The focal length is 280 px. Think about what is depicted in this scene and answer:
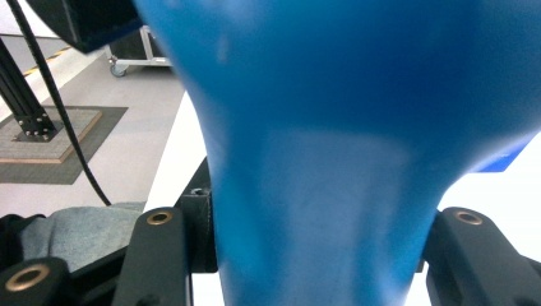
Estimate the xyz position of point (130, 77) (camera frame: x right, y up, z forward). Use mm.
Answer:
(-919, 499, 1822)

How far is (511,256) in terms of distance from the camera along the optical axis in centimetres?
5.9

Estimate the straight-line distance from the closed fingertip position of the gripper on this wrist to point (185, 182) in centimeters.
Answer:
19.8

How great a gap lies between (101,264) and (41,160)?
56.74 inches

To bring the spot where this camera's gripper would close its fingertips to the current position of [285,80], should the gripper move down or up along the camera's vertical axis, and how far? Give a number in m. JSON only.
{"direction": "up", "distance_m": 0.017}

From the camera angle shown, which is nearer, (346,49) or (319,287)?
(346,49)

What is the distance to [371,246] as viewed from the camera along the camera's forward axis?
62 mm

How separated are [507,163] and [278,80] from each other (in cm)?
36.8

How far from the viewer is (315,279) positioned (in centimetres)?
6.7

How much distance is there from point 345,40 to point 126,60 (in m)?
2.005

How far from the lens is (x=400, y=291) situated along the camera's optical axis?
0.076 metres

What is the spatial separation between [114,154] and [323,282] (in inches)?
53.55

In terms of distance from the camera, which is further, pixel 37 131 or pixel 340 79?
pixel 37 131

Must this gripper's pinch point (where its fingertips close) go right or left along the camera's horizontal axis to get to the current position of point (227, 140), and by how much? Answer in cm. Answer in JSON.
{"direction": "left", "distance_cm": 1.7}

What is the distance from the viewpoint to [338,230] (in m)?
0.058

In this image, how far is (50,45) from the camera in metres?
2.219

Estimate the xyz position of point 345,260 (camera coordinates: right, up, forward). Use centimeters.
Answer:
(1.7, -2.5, 6.4)

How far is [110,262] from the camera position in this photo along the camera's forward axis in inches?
2.70

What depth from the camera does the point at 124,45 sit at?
66.17 inches

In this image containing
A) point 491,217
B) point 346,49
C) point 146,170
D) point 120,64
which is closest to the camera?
point 346,49

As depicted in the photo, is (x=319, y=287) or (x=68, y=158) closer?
(x=319, y=287)

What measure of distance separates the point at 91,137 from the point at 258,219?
5.015 feet

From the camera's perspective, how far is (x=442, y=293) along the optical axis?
2.74 inches

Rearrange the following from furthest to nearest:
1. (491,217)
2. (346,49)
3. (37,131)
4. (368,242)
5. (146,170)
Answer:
1. (37,131)
2. (146,170)
3. (491,217)
4. (368,242)
5. (346,49)

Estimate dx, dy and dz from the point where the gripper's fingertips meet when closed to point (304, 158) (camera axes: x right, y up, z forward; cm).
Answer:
(-0.3, 0.5, -6.3)

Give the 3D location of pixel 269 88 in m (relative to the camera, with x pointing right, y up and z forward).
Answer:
(0.000, 0.010, 0.042)
